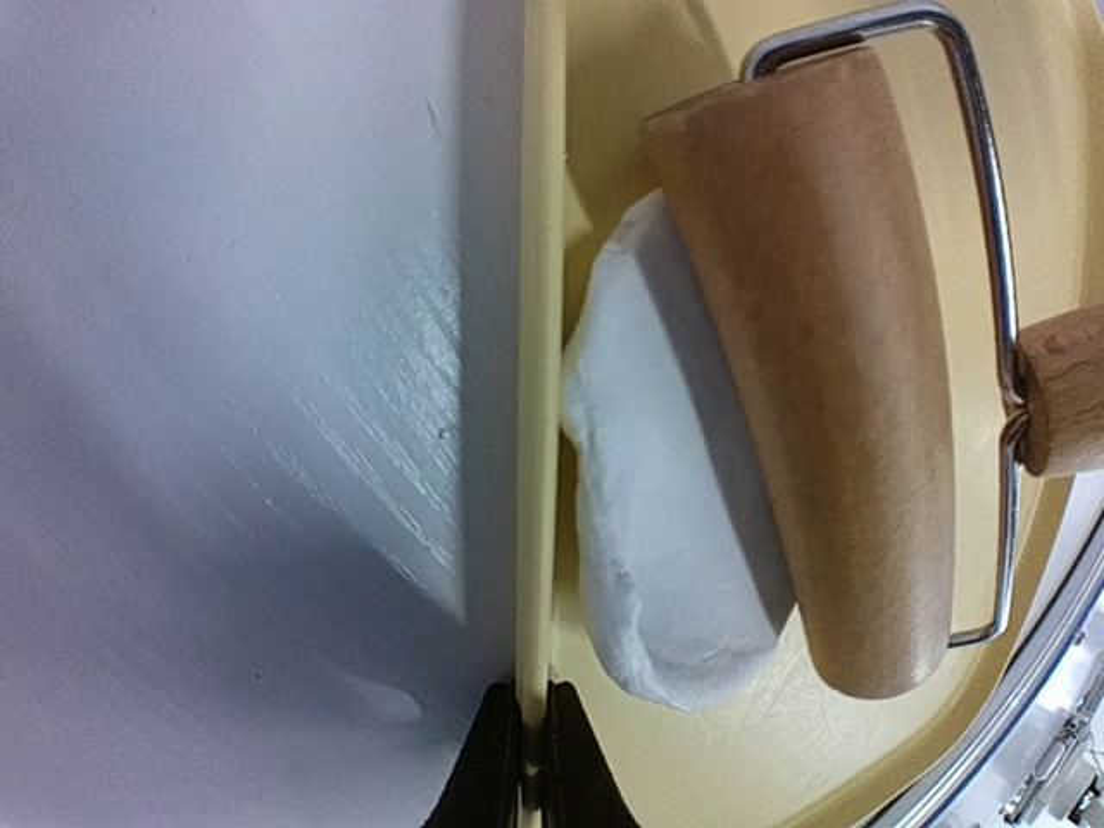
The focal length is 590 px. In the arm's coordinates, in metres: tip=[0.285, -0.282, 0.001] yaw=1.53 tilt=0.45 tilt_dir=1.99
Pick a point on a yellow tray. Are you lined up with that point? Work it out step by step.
Yellow tray: at (790, 754)
Going straight down, the gripper lands at: (532, 690)
Error right in the picture ≈ 0.082 m
Error up in the picture ≈ -0.064 m
Picture right, in the arm's axes = (cos(yaw), sin(yaw)) = (cos(1.53), sin(1.53)) = (0.041, 0.999)
Picture up, in the arm's axes = (-sin(yaw), cos(yaw)) = (-0.999, 0.041)
Move = error right × picture right + error up × picture up = 0.082 × (0.041, 0.999) + (-0.064) × (-0.999, 0.041) = (0.067, 0.079) m
Target = tip + move = (0.285, -0.282) + (0.067, 0.079) = (0.352, -0.203) m
Distance to move = √(0.067² + 0.079²) = 0.104 m
Lined up (within 0.02 m)? 0.104 ≥ 0.02, so no
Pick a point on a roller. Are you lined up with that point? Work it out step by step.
Roller: at (784, 164)
Going straight down, the gripper lands at: (532, 690)
Error right in the picture ≈ 0.021 m
Error up in the picture ≈ 0.084 m
Picture right, in the arm's axes = (cos(yaw), sin(yaw)) = (cos(1.53), sin(1.53)) = (0.041, 0.999)
Picture up, in the arm's axes = (-sin(yaw), cos(yaw)) = (-0.999, 0.041)
Move = error right × picture right + error up × picture up = 0.021 × (0.041, 0.999) + 0.084 × (-0.999, 0.041) = (-0.083, 0.024) m
Target = tip + move = (0.285, -0.282) + (-0.083, 0.024) = (0.202, -0.258) m
Distance to move = √((-0.083)² + 0.024²) = 0.086 m
Lined up (within 0.02 m)? 0.086 ≥ 0.02, so no
